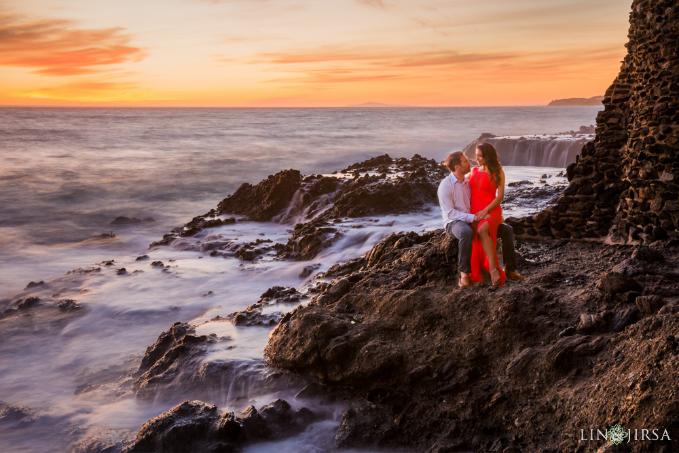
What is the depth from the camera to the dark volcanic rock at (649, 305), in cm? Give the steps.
Edge pixels: (635, 303), (663, 303)
True span across the view ≈ 28.3 cm
Span in pixels = 663 - 635 = 28 px
Focal length ≈ 520 px
Distance = focal length · true span / span in pixels = 520 · 28.3 / 28 = 525.6 cm
